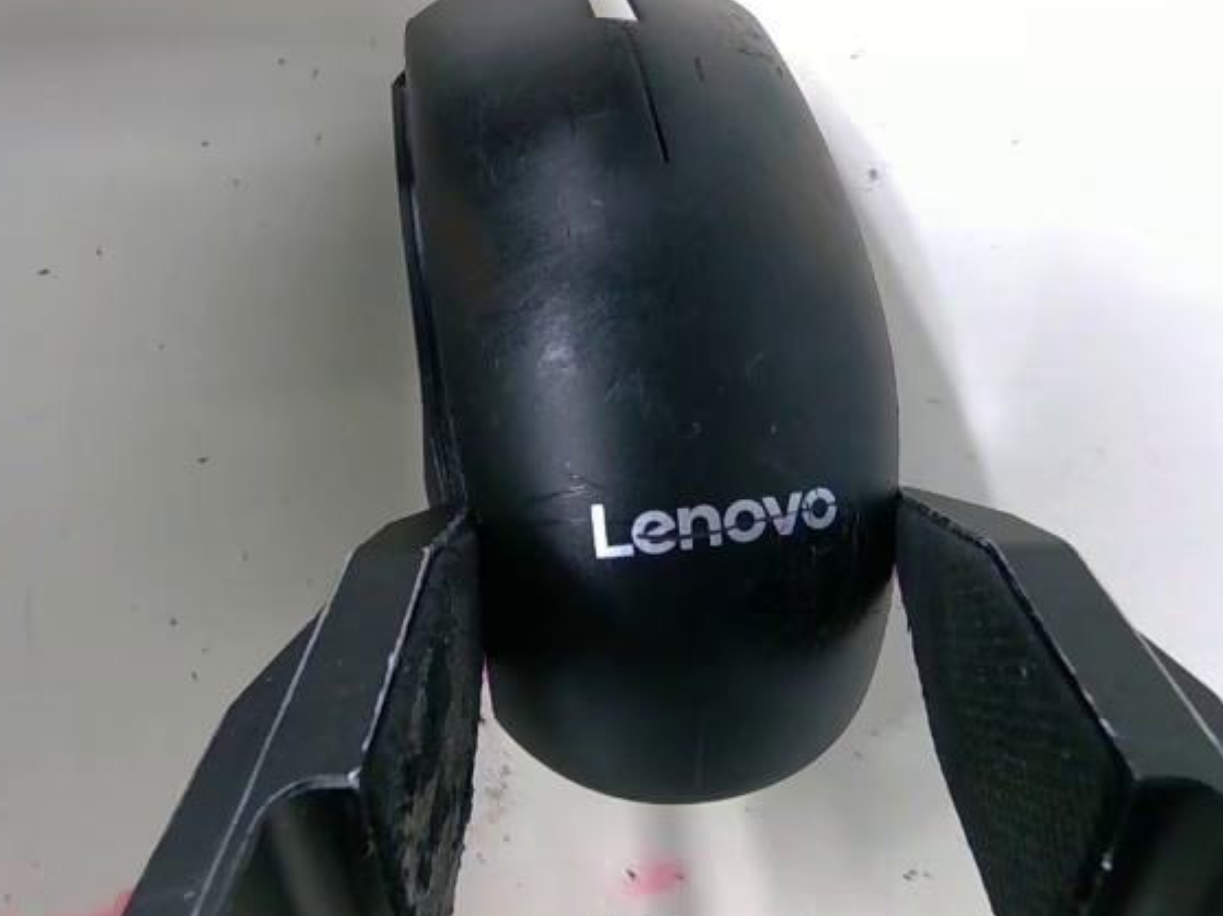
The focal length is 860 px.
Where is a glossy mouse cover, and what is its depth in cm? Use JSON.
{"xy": [652, 331], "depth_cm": 8.9}
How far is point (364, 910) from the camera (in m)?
0.060
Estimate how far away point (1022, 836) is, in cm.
6.8
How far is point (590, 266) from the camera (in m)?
0.091
